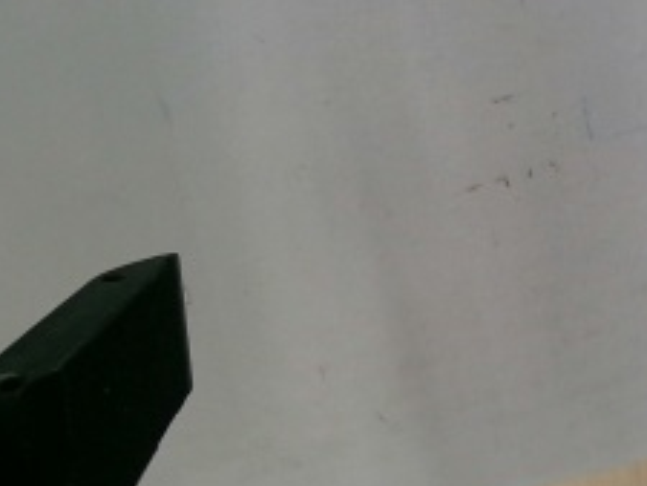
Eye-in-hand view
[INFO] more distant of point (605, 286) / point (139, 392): point (605, 286)
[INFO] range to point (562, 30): 20.1 centimeters
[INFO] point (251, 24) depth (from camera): 20.7 centimeters
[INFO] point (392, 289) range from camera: 21.6 centimeters
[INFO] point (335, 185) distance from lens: 21.2 centimeters
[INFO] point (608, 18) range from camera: 20.0 centimeters
